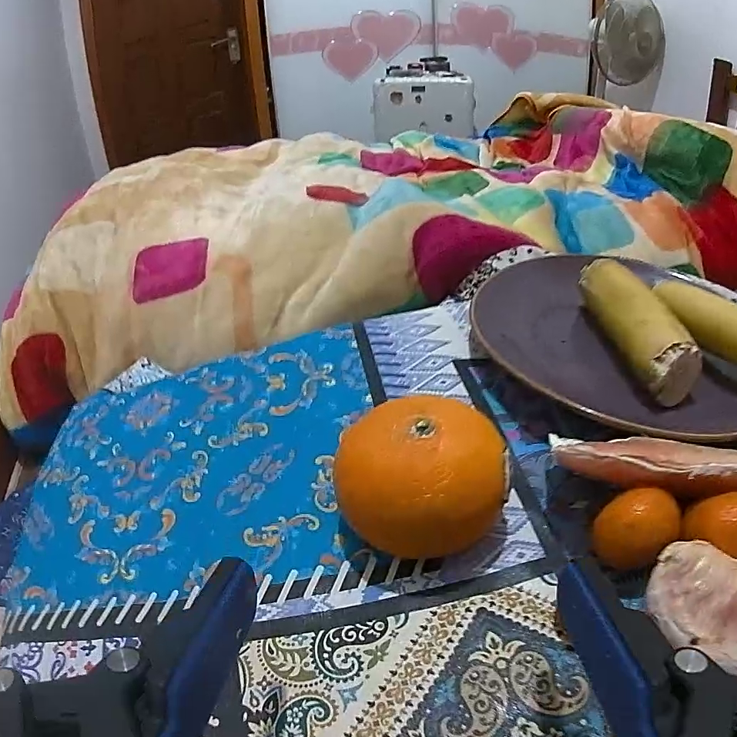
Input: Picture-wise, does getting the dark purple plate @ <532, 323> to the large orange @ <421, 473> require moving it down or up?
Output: Down.
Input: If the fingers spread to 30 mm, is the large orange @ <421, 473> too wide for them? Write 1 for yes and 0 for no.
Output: 1
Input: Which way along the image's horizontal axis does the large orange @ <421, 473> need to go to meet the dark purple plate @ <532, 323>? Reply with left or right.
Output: Right.
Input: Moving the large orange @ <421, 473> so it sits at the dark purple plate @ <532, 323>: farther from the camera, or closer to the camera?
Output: Farther.
